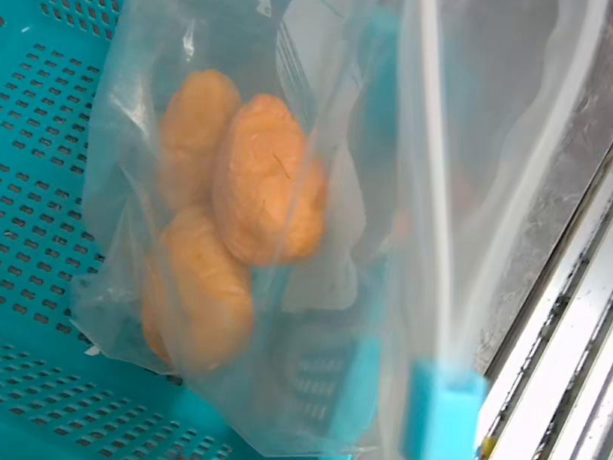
**how much further is the spot at pixel x=540, y=395 than the blue slider near x=446, y=427 from the cam
Roughly is fine. Write numbers in words.**
twenty-four centimetres

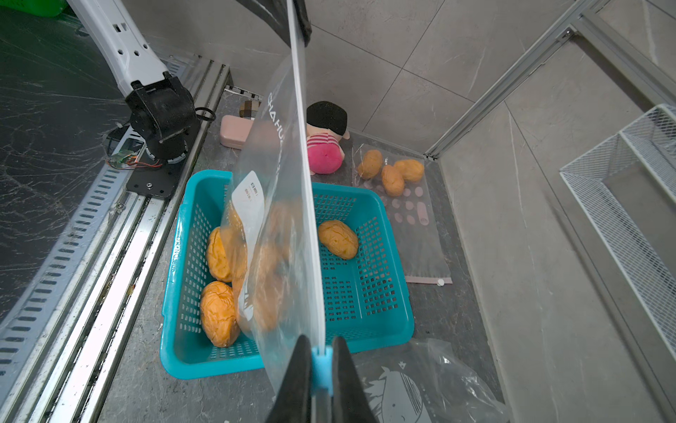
**how much further is the spot at pixel x=94, y=104 than the blue slider near x=322, y=370 from the cam
Roughly is fine. Write numbers in words.**
thirty-nine centimetres

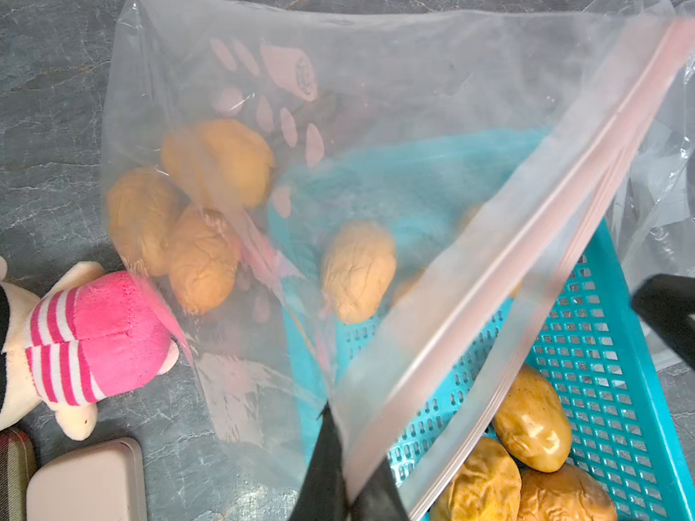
**how much further is the spot at pixel x=601, y=493 than the spot at pixel x=338, y=482 from the cam
Roughly is fine. Write numbers in words.**
twenty-one centimetres

